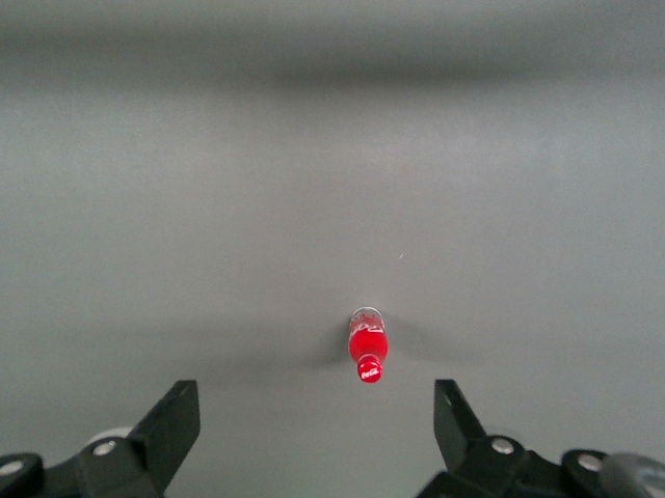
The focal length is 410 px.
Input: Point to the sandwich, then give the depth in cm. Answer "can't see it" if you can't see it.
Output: can't see it
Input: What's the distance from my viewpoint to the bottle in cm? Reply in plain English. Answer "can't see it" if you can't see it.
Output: The distance between the camera and the bottle comes out to 53.4 centimetres.
